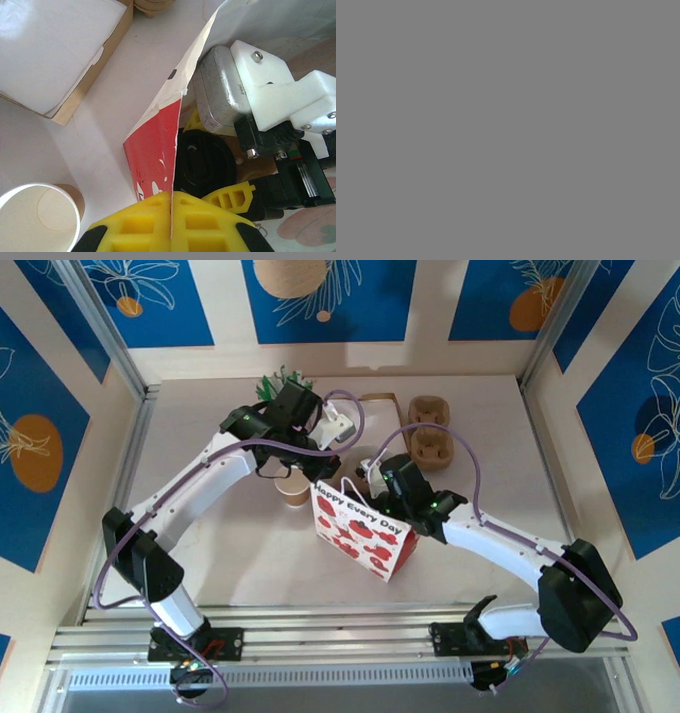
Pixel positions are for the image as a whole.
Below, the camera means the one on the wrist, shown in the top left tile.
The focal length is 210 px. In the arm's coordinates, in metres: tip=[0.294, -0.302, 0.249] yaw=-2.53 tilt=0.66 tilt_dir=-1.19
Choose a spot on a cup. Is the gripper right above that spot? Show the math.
Cup: at (38, 220)
Going straight down, the gripper lands at: (145, 177)
Error right in the image: about -0.144 m
Error up in the image: about -0.055 m
Image right, in the arm's axes = (cos(yaw), sin(yaw)) = (cos(-2.53), sin(-2.53)) = (-0.819, -0.574)
Image up, in the arm's axes = (-sin(yaw), cos(yaw)) = (0.574, -0.819)
Move = error right * image right + error up * image up = -0.144 * (-0.819, -0.574) + (-0.055) * (0.574, -0.819) = (0.086, 0.128) m
New position = tip + move = (0.294, -0.302) + (0.086, 0.128) = (0.380, -0.174) m
Distance to move = sqrt(0.086^2 + 0.128^2) = 0.154 m
Lined up (within 0.02 m)? 0.154 >= 0.02, so no
